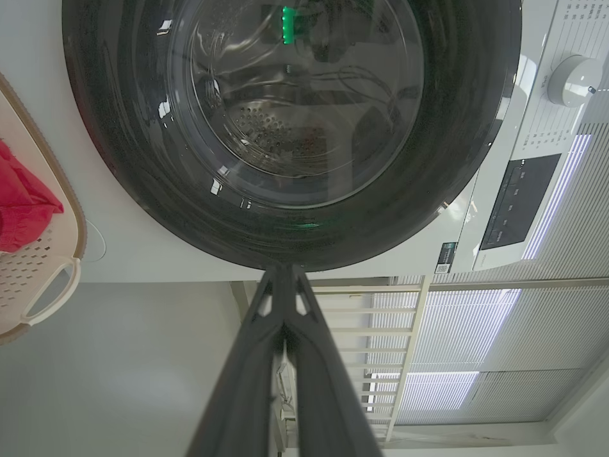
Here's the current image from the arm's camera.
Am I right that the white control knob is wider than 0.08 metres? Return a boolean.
False
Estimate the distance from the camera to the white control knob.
0.33 metres
